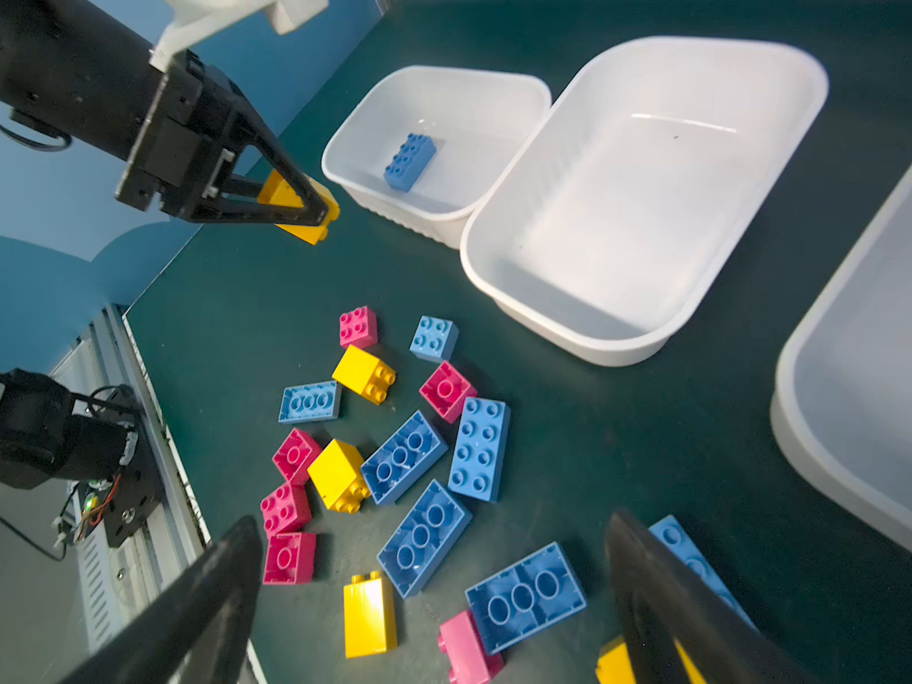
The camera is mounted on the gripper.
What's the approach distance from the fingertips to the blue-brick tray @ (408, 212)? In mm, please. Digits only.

305

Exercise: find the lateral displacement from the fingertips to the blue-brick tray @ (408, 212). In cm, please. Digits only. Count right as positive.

-1.1

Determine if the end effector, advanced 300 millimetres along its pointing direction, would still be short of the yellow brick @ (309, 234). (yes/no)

No.

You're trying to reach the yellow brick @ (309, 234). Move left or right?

left

